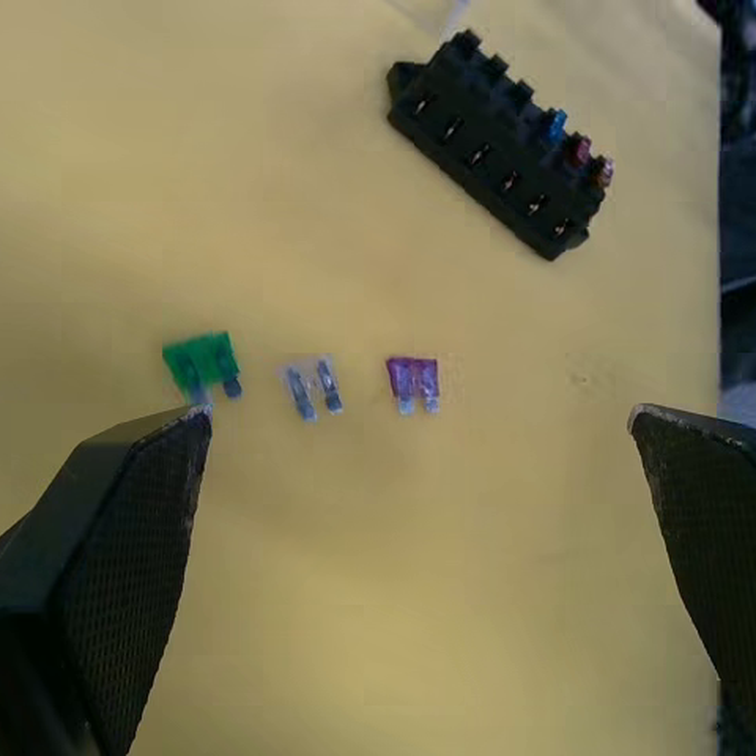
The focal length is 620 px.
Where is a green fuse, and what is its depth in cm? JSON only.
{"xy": [203, 366], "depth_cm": 16.5}
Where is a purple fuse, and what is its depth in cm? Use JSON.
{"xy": [405, 380], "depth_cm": 19.9}
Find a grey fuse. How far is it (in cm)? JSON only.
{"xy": [311, 386], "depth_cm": 18.5}
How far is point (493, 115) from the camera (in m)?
0.24
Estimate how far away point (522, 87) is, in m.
0.25
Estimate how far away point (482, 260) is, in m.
0.25
